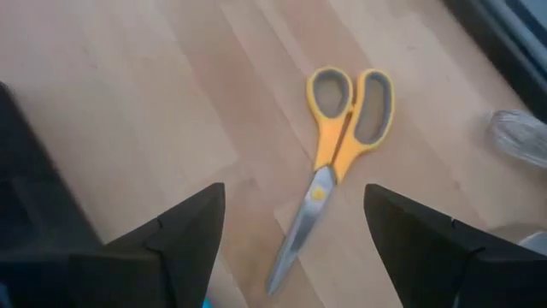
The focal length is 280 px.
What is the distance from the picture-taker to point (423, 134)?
23.6 cm

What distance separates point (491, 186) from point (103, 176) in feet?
1.03

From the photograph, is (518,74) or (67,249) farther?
(518,74)

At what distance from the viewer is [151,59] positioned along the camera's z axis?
244 millimetres

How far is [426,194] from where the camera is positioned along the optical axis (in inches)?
8.80

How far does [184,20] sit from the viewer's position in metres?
0.26

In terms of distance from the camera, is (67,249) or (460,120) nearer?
(67,249)

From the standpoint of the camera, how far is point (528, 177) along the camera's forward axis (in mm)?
230

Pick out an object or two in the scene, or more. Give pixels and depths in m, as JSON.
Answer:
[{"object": "yellow-handled scissors", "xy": [336, 162], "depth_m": 0.218}]

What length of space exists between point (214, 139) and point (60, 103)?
13.5 centimetres

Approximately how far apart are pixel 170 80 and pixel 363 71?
0.558 ft

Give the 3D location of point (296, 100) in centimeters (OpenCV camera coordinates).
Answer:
(2.0, -4.7, 23.9)

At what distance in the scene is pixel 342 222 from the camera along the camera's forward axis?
216mm

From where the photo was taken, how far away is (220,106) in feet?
0.77

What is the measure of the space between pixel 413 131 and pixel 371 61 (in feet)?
0.24

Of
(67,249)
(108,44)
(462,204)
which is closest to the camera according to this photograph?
(67,249)

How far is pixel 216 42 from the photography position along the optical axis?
0.821ft

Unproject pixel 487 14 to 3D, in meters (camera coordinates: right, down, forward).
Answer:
(0.193, -0.125, 0.247)
